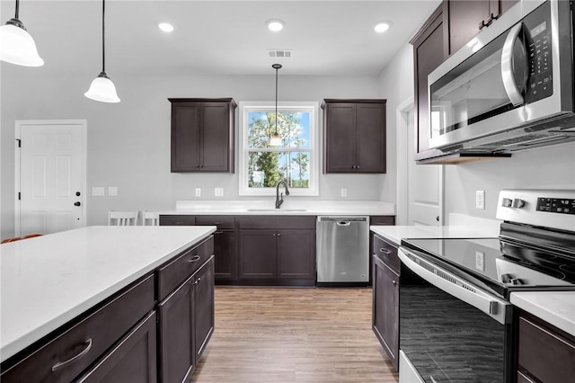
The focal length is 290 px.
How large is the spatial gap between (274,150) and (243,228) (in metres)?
1.32

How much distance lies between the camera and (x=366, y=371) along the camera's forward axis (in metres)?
1.88

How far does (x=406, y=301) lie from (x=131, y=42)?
370 cm

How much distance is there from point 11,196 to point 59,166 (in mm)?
836

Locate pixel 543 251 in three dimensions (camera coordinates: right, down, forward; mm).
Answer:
(1118, 261, 1256)

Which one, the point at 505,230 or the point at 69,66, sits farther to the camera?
the point at 69,66

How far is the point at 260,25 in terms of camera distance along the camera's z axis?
288 cm

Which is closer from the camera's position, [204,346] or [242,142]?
[204,346]

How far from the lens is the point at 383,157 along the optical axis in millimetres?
3799

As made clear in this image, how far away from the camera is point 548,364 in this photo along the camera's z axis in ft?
2.36

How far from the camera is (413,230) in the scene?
199 cm

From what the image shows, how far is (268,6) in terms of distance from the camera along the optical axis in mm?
2576

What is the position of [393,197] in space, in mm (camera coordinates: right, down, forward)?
(1306, 72, 3555)

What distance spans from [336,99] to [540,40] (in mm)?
2928

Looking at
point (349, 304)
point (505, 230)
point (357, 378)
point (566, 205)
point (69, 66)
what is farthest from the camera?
point (69, 66)

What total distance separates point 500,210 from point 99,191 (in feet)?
15.4

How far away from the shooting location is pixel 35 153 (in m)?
4.19

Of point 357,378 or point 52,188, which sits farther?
point 52,188

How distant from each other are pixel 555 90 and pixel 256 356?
7.08 ft

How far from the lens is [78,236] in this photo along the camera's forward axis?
5.53ft

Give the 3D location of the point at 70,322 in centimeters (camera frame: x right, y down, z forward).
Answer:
(-55, 33, 73)

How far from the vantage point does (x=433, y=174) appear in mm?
2682

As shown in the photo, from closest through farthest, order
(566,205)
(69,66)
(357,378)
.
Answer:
(566,205) → (357,378) → (69,66)
